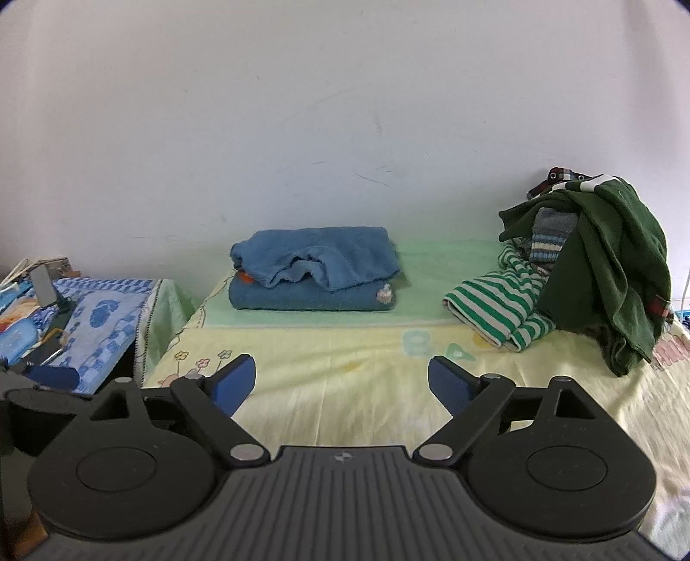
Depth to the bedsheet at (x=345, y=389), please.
approx. 0.307 metres

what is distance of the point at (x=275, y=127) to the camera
approx. 0.468 metres

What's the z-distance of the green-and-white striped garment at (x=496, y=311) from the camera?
approx. 0.355 metres

